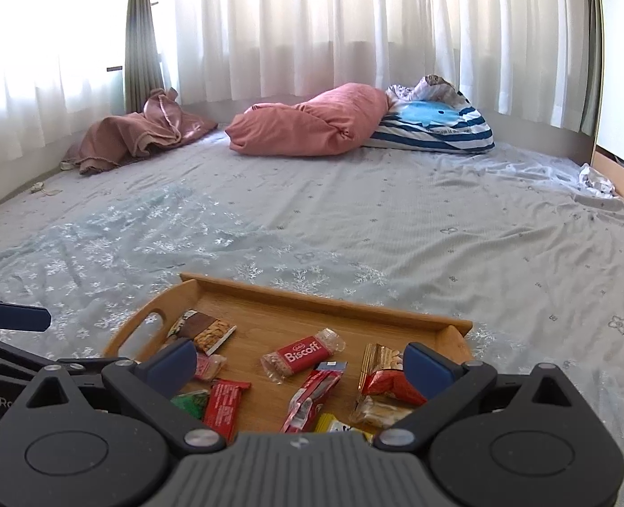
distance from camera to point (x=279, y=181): 820 millimeters
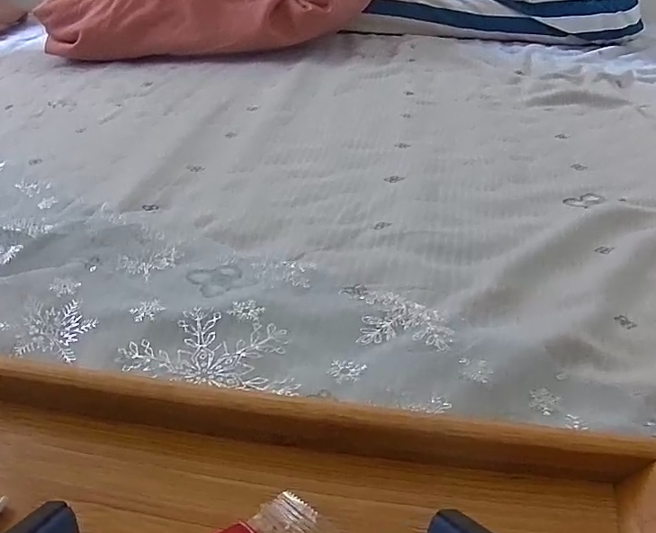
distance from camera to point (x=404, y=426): 239 millimeters
